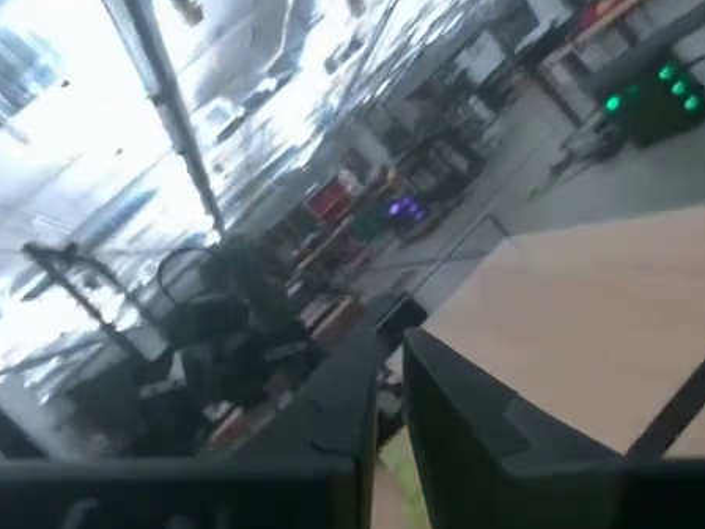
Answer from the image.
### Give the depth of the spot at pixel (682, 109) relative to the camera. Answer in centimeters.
327.8

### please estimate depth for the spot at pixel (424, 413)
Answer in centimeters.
9.1

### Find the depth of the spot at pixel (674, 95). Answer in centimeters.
326.4

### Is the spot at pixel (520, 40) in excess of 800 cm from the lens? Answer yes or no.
no

